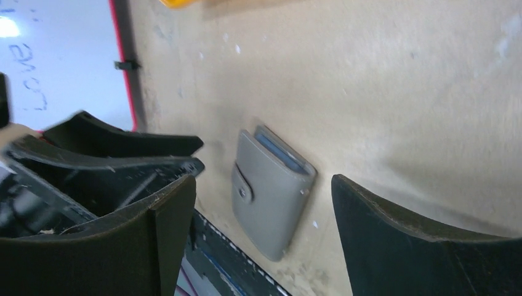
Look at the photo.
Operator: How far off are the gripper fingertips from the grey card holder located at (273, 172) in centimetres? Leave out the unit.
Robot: 6.1
